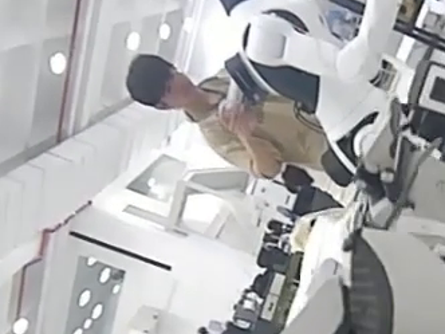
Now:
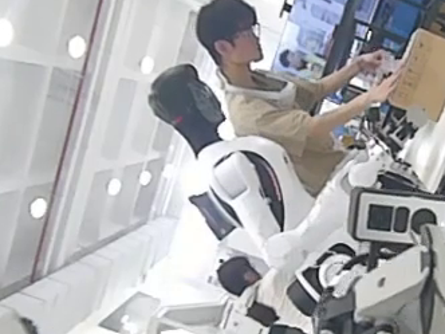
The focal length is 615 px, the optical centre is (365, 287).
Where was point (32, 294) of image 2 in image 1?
[60, 155]
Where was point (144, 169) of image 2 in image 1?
[163, 22]
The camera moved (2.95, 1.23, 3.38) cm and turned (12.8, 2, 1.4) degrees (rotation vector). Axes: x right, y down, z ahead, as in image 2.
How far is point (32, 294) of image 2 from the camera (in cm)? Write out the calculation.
Same point in image 1: (60, 155)
Lens distortion: too large to triangulate
Estimated depth ≈ 491.5 cm
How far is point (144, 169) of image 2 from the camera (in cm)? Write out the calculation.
Same point in image 1: (163, 22)
Lens distortion: small
Corrected for the turn = (163, 22) rotated by (-12.8, -2, -1.4) degrees = (149, 176)
Shift in y = 176 - 169 = 7 px, too small to triangulate
Estimated depth ≈ 544.1 cm
